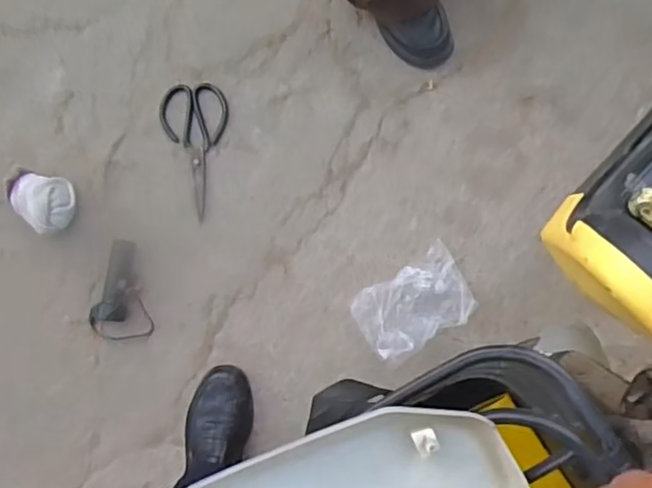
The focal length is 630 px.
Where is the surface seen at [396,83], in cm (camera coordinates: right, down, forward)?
(11.4, -26.0, 101.8)

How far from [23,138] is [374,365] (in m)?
0.696

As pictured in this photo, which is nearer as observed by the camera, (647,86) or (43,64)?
(647,86)

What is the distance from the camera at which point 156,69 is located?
104.5cm

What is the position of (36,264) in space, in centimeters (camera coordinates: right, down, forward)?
(-48.6, 3.5, 105.8)

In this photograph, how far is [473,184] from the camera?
0.997m

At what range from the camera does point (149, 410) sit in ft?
3.320

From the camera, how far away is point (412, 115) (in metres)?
1.017

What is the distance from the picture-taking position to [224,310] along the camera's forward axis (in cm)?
102.1

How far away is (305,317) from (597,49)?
623 mm

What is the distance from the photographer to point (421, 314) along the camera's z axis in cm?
97.2

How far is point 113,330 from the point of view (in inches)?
40.42

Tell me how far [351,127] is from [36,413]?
27.38 inches

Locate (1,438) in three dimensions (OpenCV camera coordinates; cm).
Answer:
(-54.1, 32.4, 104.9)

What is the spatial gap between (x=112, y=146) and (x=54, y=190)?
0.397 feet

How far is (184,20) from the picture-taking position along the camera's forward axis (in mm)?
1050

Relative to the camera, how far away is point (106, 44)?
3.440ft

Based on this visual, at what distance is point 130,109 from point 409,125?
463mm

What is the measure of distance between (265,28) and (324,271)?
412 mm
